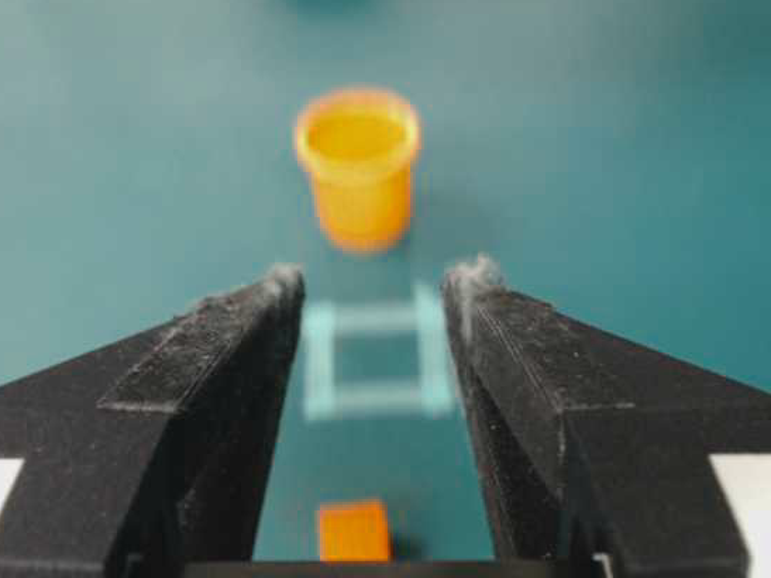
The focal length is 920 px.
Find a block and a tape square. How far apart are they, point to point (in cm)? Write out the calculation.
Block: at (353, 530), depth ≈ 33.9 cm
Tape square: at (375, 360), depth ≈ 43.7 cm
Gap across the image ≈ 5.2 cm
Depth gap = 43.7 - 33.9 = 9.8 cm
Total distance = sqrt(gap across the image^2 + depth gap^2) = sqrt(5.2^2 + 9.8^2) = 11.1 cm
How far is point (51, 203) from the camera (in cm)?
52.5
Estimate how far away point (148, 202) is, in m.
0.52
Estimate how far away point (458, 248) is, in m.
0.49
